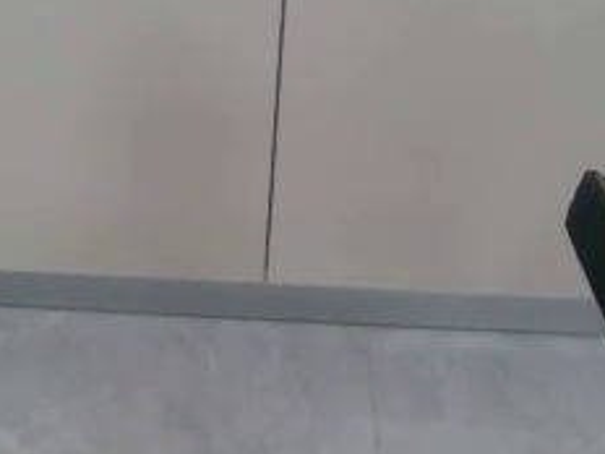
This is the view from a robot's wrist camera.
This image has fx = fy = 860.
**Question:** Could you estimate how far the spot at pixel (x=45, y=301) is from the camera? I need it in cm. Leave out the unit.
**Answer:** 99.2

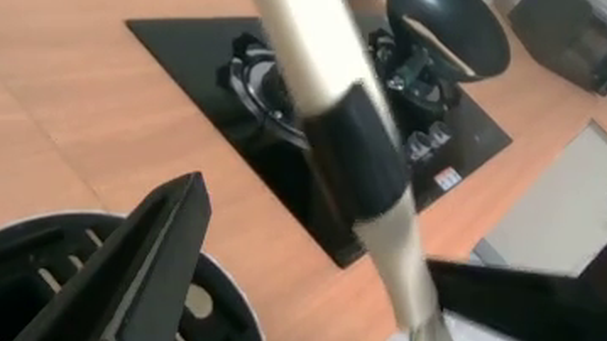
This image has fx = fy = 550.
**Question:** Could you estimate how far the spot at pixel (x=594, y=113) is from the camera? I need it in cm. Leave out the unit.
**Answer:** 160.8

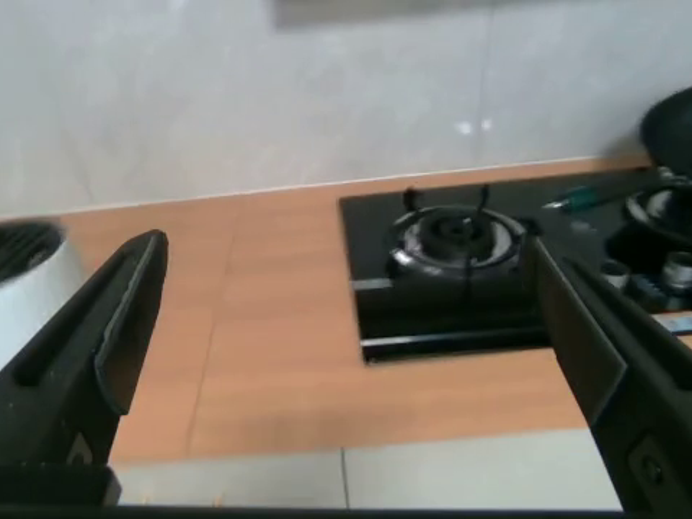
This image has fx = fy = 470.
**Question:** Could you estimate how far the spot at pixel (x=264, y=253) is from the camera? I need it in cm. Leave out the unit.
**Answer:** 71.6

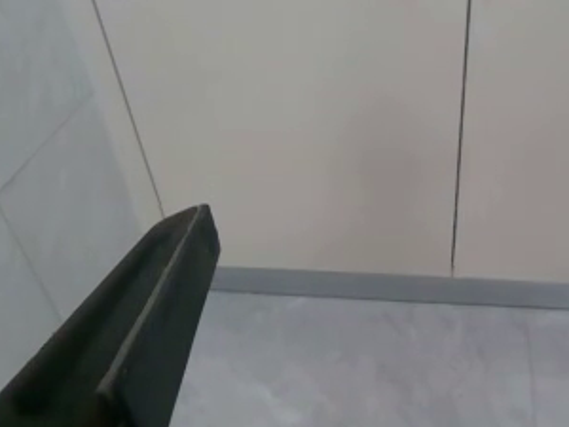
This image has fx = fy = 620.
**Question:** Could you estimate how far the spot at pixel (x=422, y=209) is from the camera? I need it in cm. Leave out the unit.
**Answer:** 79.2

